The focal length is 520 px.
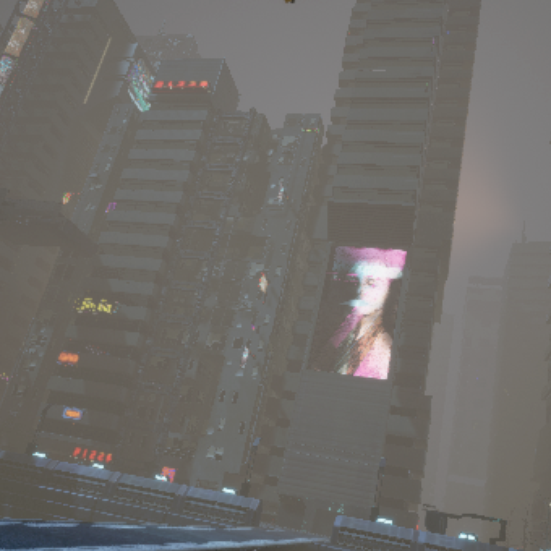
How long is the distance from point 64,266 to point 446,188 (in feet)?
154

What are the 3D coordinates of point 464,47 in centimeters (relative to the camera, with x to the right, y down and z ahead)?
(2469, -2889, 6989)

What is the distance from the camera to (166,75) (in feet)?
244

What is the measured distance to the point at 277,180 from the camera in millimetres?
65585

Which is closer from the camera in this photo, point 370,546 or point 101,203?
point 370,546

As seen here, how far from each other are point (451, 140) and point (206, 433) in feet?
147

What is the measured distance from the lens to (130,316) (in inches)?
2303

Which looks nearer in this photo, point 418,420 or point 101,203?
point 418,420

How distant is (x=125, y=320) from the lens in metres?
58.9

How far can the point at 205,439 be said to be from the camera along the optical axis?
52.7 m

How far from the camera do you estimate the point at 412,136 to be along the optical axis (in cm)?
5769

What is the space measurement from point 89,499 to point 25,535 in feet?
100

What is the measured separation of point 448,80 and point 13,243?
57.9m

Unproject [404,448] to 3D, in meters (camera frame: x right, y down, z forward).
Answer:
(12.75, 17.07, 48.35)

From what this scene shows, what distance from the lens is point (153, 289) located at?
59.4 meters

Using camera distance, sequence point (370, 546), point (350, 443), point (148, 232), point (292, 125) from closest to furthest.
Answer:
point (370, 546)
point (350, 443)
point (148, 232)
point (292, 125)

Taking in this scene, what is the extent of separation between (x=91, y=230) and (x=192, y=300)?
17.1m

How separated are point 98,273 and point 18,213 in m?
10.7

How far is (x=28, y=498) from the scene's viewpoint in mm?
41428

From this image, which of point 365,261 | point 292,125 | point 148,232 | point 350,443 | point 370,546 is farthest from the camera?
point 365,261

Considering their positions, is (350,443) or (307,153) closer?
(350,443)

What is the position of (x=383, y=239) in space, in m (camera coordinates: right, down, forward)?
(11.70, -3.64, 55.75)

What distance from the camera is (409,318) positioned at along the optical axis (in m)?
54.4
